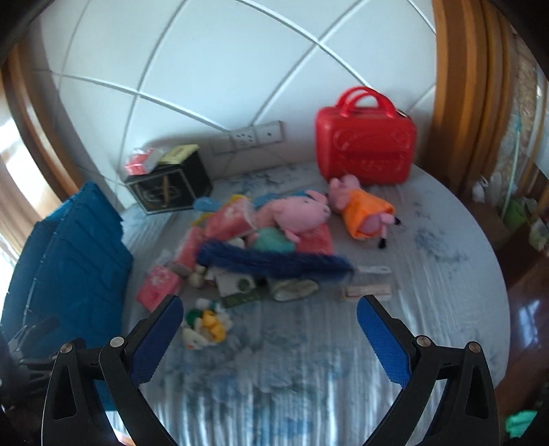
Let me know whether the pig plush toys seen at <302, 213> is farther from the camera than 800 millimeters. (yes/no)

no

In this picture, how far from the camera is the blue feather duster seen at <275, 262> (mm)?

404 millimeters, roughly.

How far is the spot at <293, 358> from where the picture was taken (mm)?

The spot at <293, 358> sits about 356 millimeters away.

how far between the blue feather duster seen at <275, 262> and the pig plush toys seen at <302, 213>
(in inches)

They're about 4.5 inches apart.

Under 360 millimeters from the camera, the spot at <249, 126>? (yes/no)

no

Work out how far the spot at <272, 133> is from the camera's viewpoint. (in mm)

The spot at <272, 133> sits about 672 millimeters away.

